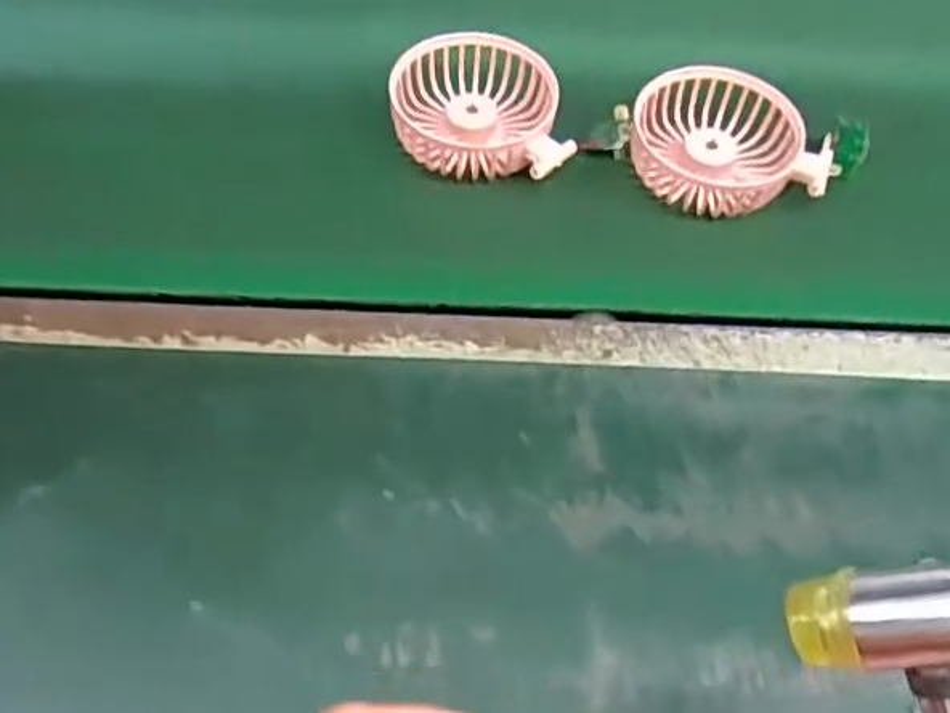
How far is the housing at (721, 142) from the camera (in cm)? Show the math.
Endpoints: (629, 142), (831, 142)
True size ≈ 10.9 cm
Size in the image = 831 − 629 = 202 px
Focal length ≈ 940 px
Distance from the camera = focal length × true size ÷ size in the image = 940 × 10.9 ÷ 202 = 50.7 cm
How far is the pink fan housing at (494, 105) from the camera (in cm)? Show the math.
Endpoints: (389, 103), (559, 103)
True size ≈ 9.2 cm
Size in the image = 559 − 389 = 170 px
Distance from the camera = focal length × true size ÷ size in the image = 940 × 9.2 ÷ 170 = 50.9 cm
